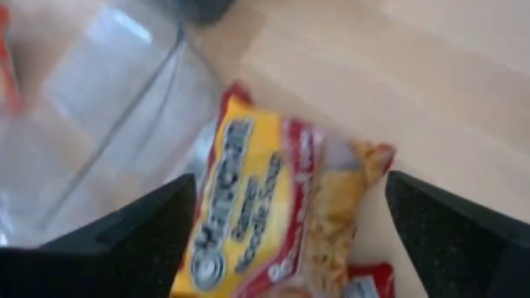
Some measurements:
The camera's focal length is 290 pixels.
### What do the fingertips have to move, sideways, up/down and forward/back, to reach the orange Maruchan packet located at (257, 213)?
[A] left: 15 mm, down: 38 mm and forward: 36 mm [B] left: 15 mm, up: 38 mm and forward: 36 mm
A

